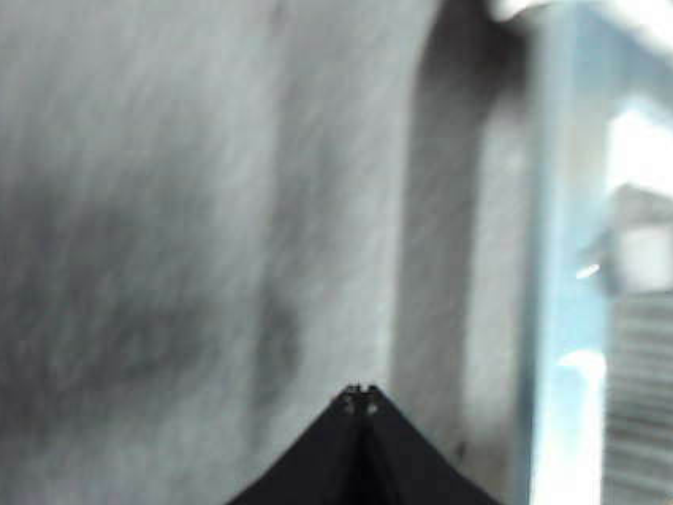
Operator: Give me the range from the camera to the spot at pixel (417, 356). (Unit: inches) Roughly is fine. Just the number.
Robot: 7
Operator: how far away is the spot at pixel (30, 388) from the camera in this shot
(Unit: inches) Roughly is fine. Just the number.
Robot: 5
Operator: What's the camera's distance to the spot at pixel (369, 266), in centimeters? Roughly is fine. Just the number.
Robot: 17
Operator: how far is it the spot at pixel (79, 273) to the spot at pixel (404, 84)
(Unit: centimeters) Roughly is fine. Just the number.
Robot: 9
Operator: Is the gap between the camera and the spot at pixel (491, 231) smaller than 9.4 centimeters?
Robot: no
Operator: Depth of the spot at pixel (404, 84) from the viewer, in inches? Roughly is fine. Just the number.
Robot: 7
